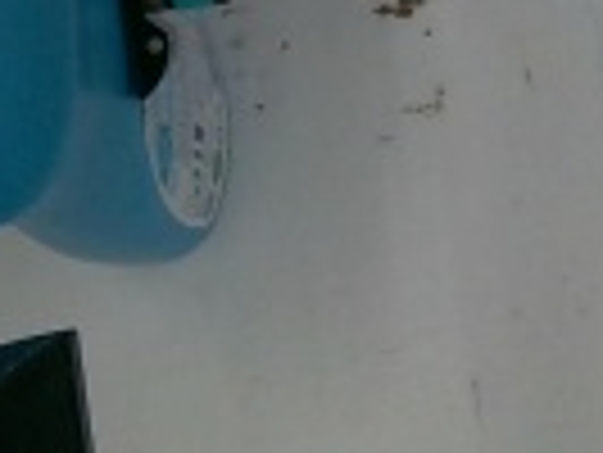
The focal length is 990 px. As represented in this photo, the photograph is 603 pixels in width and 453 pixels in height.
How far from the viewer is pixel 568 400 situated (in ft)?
1.027

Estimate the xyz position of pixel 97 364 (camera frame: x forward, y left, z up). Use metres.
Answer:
(0.328, 0.065, -0.045)

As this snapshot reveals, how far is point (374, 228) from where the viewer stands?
0.324 m

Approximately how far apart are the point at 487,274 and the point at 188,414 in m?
0.108

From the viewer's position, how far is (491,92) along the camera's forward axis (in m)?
0.324

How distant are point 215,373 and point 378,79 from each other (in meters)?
0.110

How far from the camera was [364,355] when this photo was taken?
1.051 ft

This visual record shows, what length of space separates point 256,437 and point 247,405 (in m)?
0.011

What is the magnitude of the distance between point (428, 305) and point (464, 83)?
0.243ft

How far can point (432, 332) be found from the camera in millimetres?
319

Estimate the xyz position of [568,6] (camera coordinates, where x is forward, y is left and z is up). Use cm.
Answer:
(32.5, -8.9, 7.3)

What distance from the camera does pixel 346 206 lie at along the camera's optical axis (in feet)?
1.067

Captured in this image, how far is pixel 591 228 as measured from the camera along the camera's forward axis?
12.50 inches

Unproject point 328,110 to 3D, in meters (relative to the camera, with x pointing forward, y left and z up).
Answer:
(0.328, -0.010, 0.037)

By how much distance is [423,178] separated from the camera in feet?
1.062

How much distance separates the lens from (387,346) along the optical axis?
32.0 cm

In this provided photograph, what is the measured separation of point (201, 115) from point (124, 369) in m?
0.095
